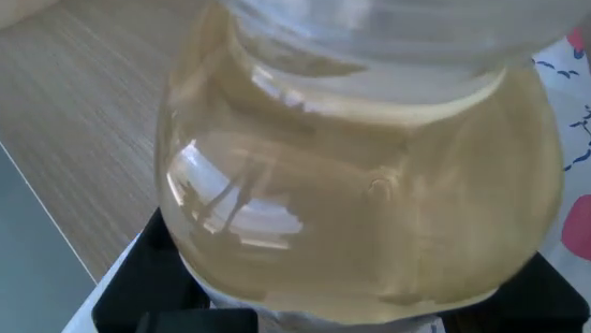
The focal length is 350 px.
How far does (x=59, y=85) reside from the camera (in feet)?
1.135

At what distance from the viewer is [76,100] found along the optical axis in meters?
0.329

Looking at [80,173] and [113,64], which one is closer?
[80,173]

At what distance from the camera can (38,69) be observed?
36.5 cm

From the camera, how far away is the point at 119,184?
0.872 feet

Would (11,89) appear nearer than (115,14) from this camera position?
Yes

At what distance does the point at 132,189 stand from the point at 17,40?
30.5 cm

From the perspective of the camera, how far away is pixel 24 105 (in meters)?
0.330

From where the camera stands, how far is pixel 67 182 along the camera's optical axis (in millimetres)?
270

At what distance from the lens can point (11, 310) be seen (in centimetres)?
90.6

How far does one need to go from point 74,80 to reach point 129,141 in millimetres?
126

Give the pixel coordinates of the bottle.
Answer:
[369, 214]

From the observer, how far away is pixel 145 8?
0.430 metres

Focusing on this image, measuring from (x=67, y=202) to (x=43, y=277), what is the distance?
93.6cm

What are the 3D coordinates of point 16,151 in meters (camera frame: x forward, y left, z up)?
(0.293, 0.248, 0.013)

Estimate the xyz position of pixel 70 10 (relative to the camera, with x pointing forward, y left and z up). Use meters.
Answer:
(0.422, 0.289, 0.200)

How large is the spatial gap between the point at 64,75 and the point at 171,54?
0.379ft

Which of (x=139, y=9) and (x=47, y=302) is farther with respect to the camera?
(x=47, y=302)
